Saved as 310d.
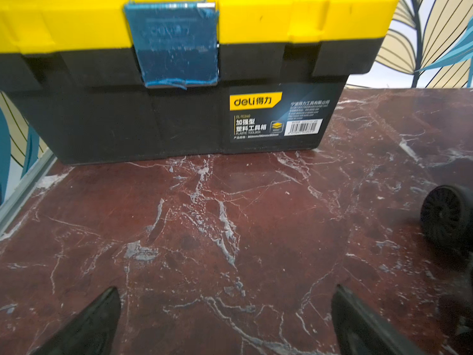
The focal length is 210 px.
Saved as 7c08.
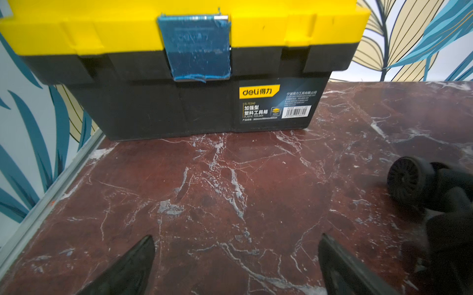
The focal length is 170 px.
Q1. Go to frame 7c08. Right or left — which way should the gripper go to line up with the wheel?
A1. Right

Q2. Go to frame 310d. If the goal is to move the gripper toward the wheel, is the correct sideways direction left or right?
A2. Right

